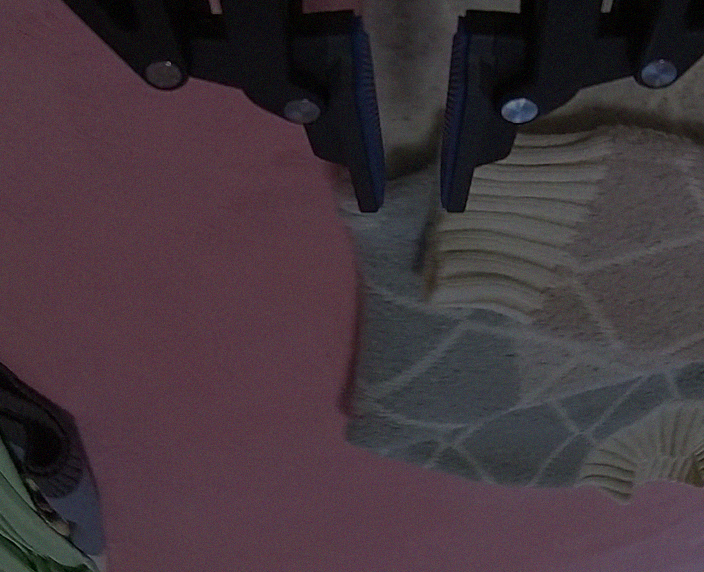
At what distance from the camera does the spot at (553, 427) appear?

Roughly 267 mm from the viewpoint.

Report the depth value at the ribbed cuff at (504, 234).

About 178 mm.

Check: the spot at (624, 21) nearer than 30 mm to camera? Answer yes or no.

no

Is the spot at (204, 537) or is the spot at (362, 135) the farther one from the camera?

It would be the spot at (204, 537).

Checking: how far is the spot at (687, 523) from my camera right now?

Close to 360 mm.

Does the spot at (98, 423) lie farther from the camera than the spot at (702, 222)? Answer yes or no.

yes

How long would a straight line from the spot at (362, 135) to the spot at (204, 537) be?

Looks like 404 mm.

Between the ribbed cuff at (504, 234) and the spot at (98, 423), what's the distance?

My estimate is 301 mm.

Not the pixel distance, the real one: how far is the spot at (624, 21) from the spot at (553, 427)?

Straight line: 264 mm.

